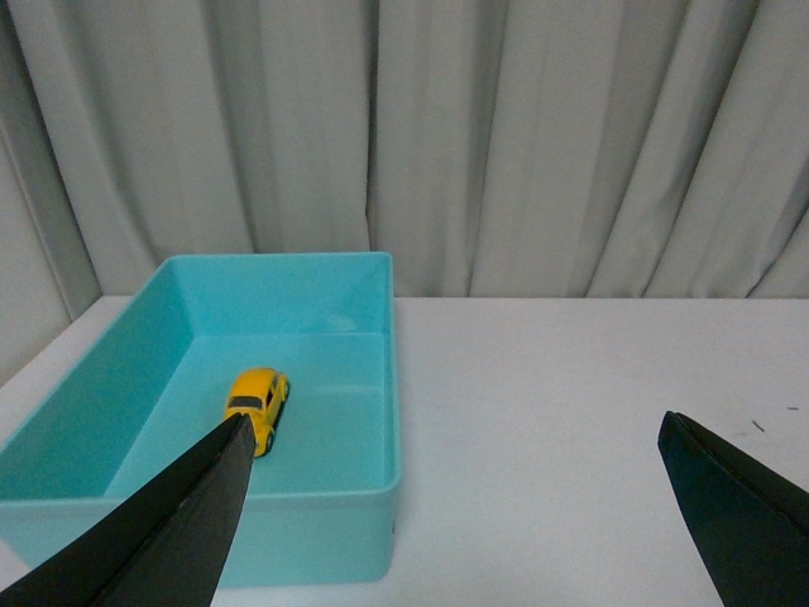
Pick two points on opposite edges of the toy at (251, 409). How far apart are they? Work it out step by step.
Physical span ≈ 4.7 cm
Edge pixels: (227, 401), (278, 418)
Apparent span = √((278 - 227)² + (418 - 401)²) = 54 px
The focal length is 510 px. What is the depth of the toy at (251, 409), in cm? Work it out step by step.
Depth = focal length × physical span / apparent span = 510 × 4.7 / 54 = 44.4 cm
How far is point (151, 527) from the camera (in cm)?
6.8
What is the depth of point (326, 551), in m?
0.30
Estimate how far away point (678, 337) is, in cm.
60.4
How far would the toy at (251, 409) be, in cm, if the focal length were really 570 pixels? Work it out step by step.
Depth = focal length × physical span / apparent span = 570 × 4.7 / 54 = 49.6 cm
